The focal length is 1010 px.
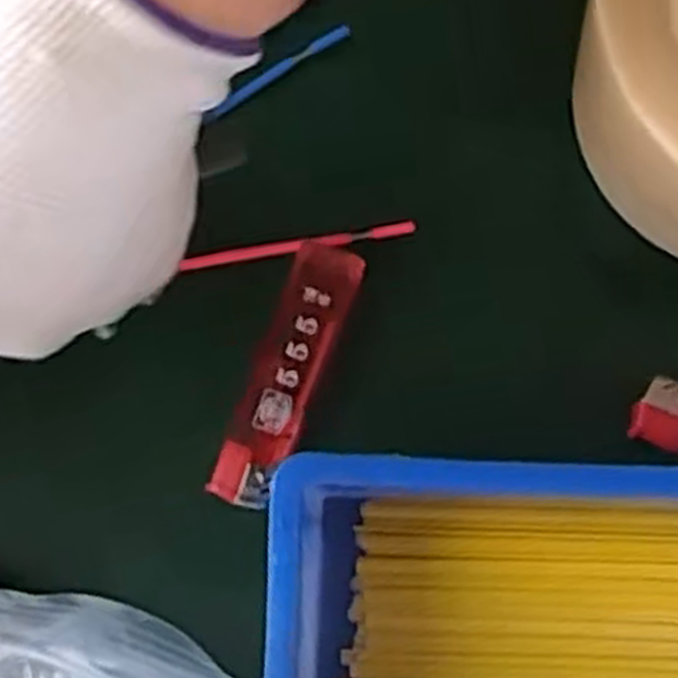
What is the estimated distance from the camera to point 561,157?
1.113ft

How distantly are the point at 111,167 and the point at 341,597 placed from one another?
14.9 cm

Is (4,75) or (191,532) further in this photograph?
(191,532)

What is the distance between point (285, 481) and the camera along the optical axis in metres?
0.256

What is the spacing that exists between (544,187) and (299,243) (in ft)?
0.295

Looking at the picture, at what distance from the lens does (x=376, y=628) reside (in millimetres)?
290

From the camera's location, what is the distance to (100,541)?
0.317 meters

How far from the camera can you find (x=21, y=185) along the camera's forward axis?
8.00 inches

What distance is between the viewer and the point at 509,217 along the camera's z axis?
35.1 centimetres

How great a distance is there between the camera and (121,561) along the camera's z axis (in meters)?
0.313

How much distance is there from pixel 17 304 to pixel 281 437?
10.4 centimetres

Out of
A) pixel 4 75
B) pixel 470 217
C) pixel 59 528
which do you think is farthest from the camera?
pixel 470 217

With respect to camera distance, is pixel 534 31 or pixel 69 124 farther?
pixel 534 31

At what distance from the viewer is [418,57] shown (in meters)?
0.343

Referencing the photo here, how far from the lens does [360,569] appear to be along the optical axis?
0.959ft

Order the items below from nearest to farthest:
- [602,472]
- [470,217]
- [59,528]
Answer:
[602,472], [59,528], [470,217]

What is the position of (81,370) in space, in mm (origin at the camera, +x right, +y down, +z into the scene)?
(-88, 11, 350)

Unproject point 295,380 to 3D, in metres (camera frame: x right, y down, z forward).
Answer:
(-0.013, 0.012, 0.302)

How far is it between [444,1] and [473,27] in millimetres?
13

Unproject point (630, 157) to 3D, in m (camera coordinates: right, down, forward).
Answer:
(0.072, -0.045, 0.250)

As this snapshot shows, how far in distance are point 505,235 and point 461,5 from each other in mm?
78

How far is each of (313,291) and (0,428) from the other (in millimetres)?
118

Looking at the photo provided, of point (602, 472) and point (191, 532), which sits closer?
point (602, 472)
